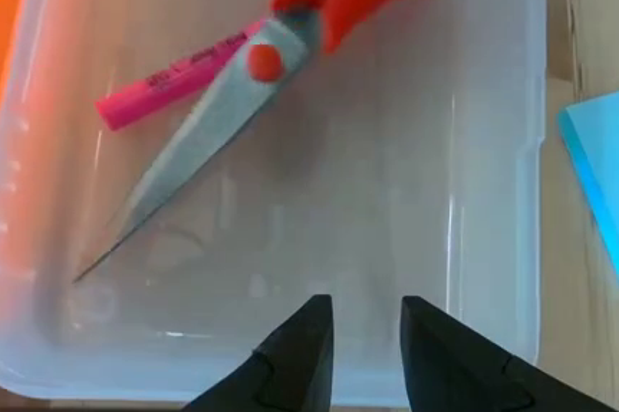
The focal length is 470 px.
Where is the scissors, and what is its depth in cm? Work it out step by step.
Position in the image: (273, 56)
Edge pixels: (83, 253), (314, 12)
Size in the image = sqrt((314 - 83)^2 + (253 - 12)^2) = 334 px
True size: about 9.8 cm
Distance from the camera = focal length * true size / size in the image = 470 * 9.8 / 334 = 13.8 cm
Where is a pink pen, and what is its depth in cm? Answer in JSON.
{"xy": [190, 75], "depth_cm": 13.6}
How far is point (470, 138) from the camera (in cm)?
16.9
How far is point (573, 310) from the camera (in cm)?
16.9
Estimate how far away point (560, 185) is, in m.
0.18
